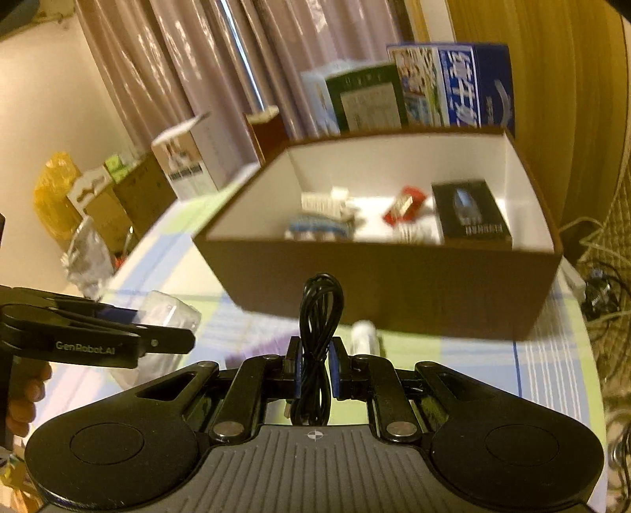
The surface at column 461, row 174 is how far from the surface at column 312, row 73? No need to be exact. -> 37 cm
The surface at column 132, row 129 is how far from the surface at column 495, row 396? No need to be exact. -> 218 cm
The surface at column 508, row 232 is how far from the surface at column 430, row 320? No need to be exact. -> 14 cm
